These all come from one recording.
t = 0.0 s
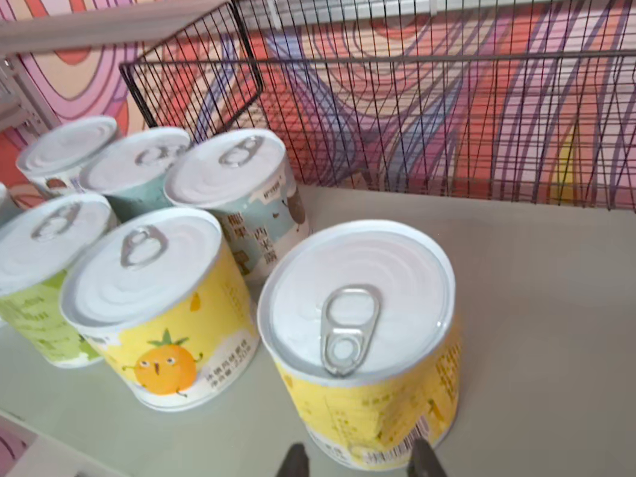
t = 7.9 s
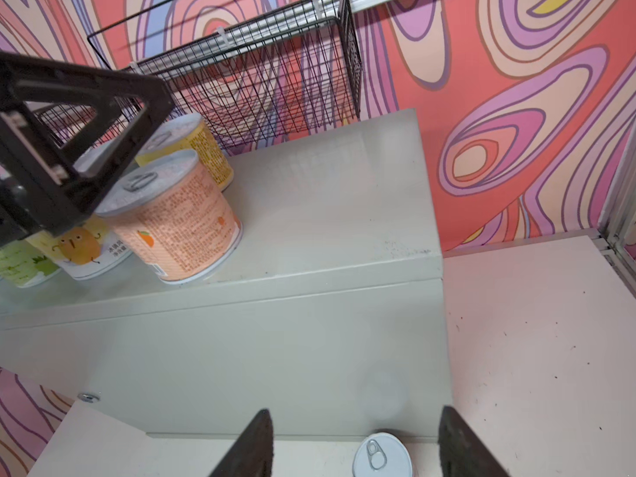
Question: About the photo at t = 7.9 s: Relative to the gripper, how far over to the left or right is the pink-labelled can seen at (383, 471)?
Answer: right: 4.4 centimeters

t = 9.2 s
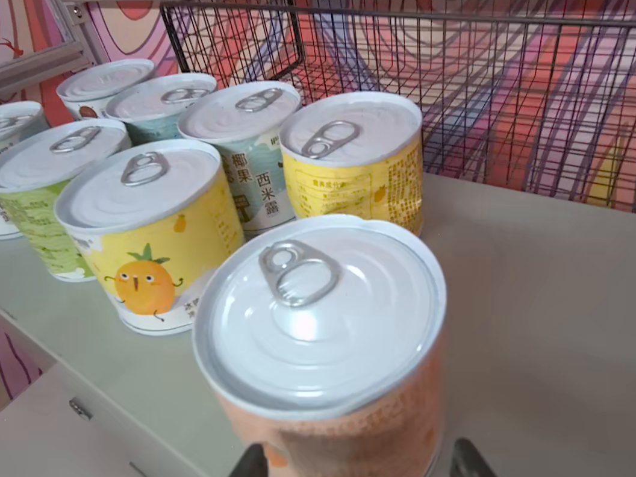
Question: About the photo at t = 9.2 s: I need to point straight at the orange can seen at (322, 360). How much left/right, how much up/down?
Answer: left: 0.6 centimeters / up: 1.2 centimeters

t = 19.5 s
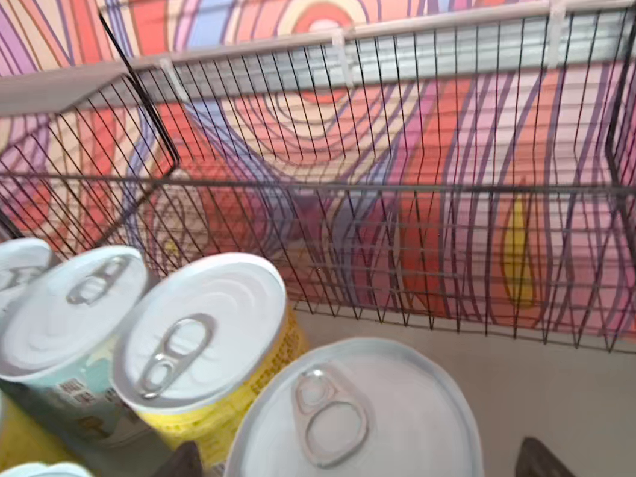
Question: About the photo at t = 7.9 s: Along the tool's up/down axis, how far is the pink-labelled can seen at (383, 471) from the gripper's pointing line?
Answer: down: 28.8 centimeters

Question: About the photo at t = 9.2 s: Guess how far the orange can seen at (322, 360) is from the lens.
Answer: around 10.5 centimeters

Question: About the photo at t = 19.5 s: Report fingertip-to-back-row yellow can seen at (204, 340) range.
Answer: around 8.9 centimeters

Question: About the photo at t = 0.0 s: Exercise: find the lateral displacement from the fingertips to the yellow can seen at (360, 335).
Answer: right: 0.4 centimeters

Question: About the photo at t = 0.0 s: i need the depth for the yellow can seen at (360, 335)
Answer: around 13.5 centimeters

